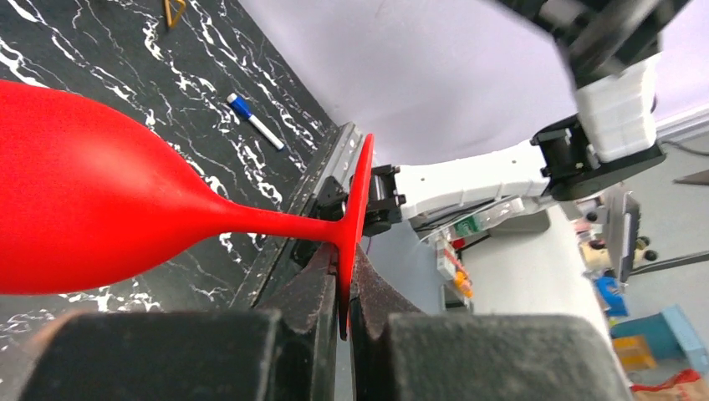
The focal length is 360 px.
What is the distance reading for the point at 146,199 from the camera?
0.119 m

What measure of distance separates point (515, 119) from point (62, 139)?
0.744 metres

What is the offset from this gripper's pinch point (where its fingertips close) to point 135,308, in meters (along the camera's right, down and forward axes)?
(-0.191, 0.078, 0.177)

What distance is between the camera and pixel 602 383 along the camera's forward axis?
3.0 centimetres

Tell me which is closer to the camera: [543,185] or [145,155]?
[145,155]

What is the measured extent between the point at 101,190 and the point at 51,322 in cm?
24.4

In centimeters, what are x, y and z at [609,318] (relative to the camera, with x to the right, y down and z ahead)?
(160.0, 70.0, 217.8)

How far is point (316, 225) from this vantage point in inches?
5.32

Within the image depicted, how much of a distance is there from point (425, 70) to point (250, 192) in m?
0.413

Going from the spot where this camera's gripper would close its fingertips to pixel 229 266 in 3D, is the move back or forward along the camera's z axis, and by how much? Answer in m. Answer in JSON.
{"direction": "forward", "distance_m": 0.274}

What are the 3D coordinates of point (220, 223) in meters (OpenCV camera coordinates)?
(-0.047, 0.007, 0.132)

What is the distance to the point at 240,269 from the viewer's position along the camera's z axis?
43.4cm

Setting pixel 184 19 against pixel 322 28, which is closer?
pixel 184 19

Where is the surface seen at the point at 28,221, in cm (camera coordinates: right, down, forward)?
(-9.5, 0.5, 10.6)

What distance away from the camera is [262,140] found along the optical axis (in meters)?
0.546

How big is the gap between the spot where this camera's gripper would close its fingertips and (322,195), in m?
0.463

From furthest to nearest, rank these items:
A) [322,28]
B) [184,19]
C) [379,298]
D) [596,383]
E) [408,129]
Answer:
[408,129], [322,28], [184,19], [379,298], [596,383]

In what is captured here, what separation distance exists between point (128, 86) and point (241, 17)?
29.1cm

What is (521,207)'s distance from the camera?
84.1 cm

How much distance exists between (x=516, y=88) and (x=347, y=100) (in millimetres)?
326

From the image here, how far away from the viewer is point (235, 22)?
0.597 m

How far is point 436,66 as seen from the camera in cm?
67.2

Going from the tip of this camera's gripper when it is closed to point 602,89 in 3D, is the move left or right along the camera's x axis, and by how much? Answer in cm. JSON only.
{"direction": "right", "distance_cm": 23.5}

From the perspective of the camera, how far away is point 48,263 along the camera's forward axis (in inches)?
4.48

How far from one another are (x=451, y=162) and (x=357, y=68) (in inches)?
12.64

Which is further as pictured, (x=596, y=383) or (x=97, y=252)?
(x=97, y=252)

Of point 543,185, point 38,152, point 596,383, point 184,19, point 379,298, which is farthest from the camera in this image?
point 184,19
